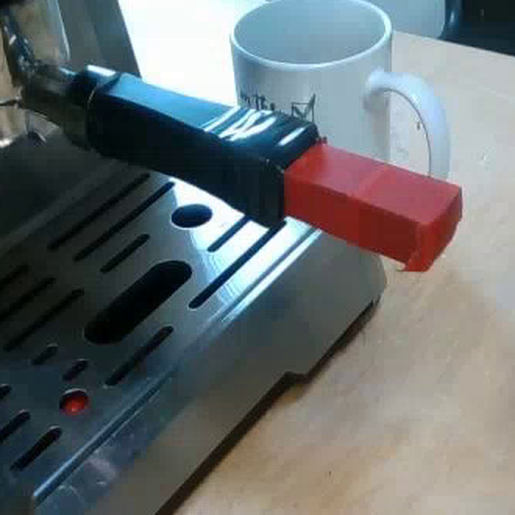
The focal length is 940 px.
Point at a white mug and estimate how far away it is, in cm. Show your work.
Position in the image: (295, 71)
Opposite edges: (231, 37), (439, 101)
Size in pixels = √((439 − 231)² + (101 − 37)²) = 218 px
True size ≈ 11.1 cm
Distance from the camera = focal length × true size / size in pixels = 940 × 11.1 / 218 = 47.9 cm
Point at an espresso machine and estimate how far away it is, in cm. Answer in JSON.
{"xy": [31, 308], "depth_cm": 38.1}
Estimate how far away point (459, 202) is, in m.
0.251
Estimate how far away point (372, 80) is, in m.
0.457
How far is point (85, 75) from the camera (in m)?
0.299
